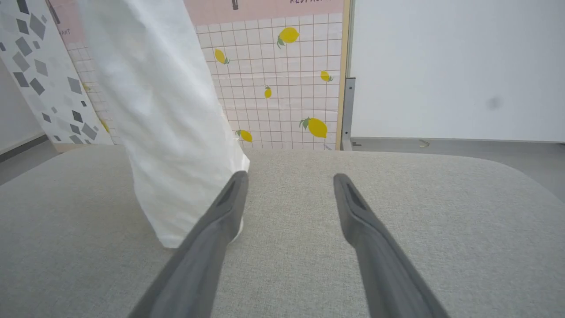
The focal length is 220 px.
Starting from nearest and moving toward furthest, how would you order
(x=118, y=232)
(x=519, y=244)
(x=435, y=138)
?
(x=519, y=244) < (x=118, y=232) < (x=435, y=138)

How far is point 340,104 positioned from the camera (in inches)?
34.12

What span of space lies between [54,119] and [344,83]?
1.640m

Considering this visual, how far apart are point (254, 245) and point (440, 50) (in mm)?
1056

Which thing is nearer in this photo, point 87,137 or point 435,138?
point 435,138

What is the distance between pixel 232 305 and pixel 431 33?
109.9 cm

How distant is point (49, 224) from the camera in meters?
0.304

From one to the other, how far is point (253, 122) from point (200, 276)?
95.2 cm

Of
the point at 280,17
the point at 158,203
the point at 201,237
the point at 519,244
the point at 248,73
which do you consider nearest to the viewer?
the point at 201,237

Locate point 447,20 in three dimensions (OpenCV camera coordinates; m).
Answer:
(0.632, -0.527, 0.810)

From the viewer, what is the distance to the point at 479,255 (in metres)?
0.224

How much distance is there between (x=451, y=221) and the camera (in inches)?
10.44

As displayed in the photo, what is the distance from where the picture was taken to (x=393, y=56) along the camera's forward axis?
0.910 metres

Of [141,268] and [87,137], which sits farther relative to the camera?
[87,137]

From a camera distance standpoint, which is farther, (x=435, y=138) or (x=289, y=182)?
(x=435, y=138)

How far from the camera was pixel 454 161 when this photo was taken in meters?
0.391

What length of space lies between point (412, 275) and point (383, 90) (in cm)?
107.3

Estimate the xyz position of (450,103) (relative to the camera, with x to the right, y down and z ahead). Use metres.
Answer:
(0.747, -0.243, 0.956)

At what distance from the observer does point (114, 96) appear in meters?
0.156

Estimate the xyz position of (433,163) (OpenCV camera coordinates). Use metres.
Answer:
(0.271, 0.010, 0.388)

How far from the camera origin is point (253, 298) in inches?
8.03

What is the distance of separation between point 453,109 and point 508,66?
0.814ft

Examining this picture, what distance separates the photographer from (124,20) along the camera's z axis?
0.420 ft
